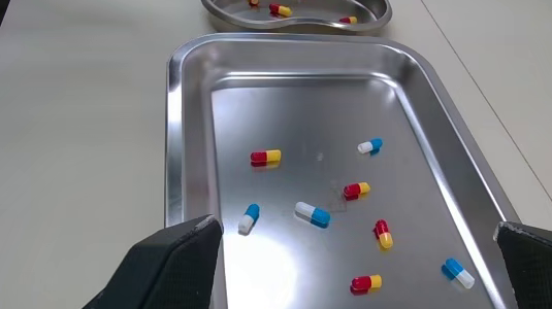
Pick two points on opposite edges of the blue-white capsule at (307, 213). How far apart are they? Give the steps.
Physical span ≈ 2.4 cm
Edge pixels: (295, 208), (330, 222)
Span in pixels = √((330 - 295)² + (222 - 208)²) = 38 px
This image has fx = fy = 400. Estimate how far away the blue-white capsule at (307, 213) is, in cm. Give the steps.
Distance from the camera = focal length · physical span / span in pixels = 400 · 2.4 / 38 = 25.3 cm
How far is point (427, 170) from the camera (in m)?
0.299
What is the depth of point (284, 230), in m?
0.248
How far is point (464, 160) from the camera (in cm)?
28.2
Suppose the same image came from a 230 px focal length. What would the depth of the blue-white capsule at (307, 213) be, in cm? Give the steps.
Distance from the camera = focal length · physical span / span in pixels = 230 · 2.4 / 38 = 14.5 cm
